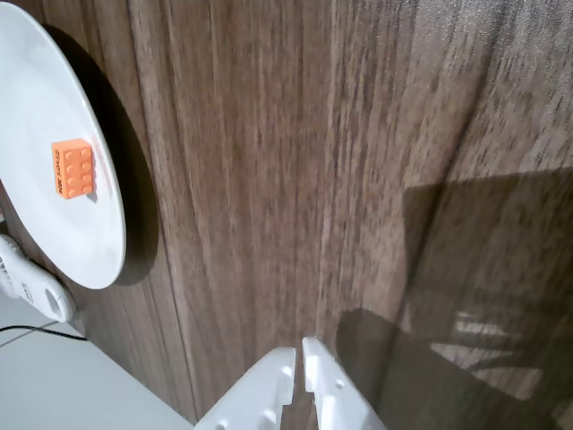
Operator: What's the distance to the point at 70,265 from the camera position (cm)?
Robot: 26.8 centimetres or so.
Operator: Which is farther out, the point at 131,229 or the point at 31,293?
Robot: It would be the point at 31,293.
Operator: Which lies at a shorter distance from the camera: the point at 81,55 or the point at 388,30?
Robot: That would be the point at 388,30.
Operator: Which has more distance from the camera: the point at 349,285 or the point at 120,379?
Robot: Farther: the point at 120,379
Operator: How much is the distance from the point at 120,379 to the point at 131,229 (cm)?
Robot: I'd say 28.0 centimetres.
